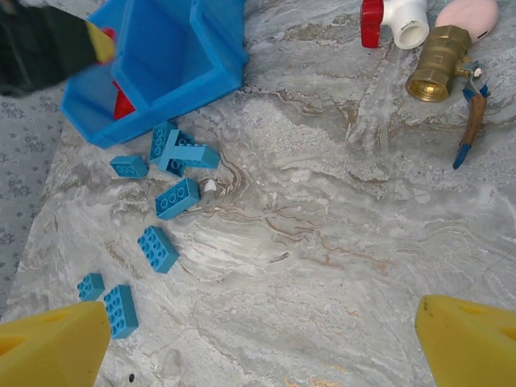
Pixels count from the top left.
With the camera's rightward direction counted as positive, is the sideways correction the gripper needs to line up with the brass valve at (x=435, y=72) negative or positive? positive
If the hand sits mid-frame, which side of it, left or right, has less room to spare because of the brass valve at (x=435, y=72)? right
